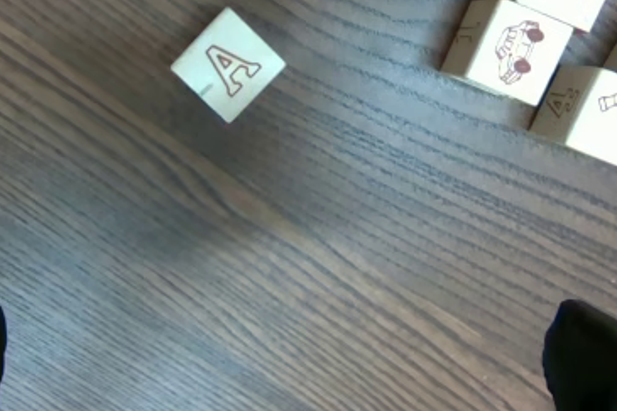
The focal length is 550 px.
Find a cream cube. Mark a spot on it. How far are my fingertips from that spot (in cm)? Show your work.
Where the fingertips would meet: at (248, 333), depth ≈ 9.5 cm
Cream cube: at (227, 66), depth ≈ 19.3 cm
Ahead = object depth - fingertip depth = 19.3 - 9.5 = 9.8 cm
Right of the fingertips ≈ -0.8 cm
Down from the fingertips ≈ -5.9 cm
Straight-line distance = sqrt(ahead^2 + right^2 + down^2) = sqrt(9.8^2 + (-0.8)^2 + (-5.9)^2) = 11.5 cm
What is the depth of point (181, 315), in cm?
24.4
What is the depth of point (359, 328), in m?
0.245
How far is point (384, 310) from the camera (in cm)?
24.4
